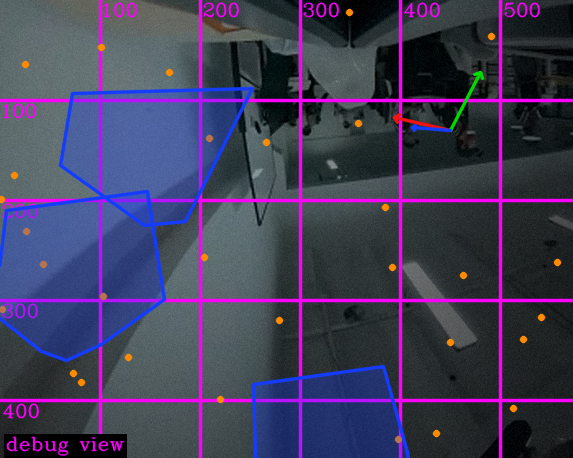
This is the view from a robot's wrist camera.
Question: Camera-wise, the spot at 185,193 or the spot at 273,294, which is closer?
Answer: spot at 185,193

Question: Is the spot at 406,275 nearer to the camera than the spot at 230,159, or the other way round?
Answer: spot at 230,159

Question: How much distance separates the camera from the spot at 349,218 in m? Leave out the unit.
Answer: 3.54

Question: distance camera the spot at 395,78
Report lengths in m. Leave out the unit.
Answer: 1.30

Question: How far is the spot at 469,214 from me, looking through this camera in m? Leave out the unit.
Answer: 3.41

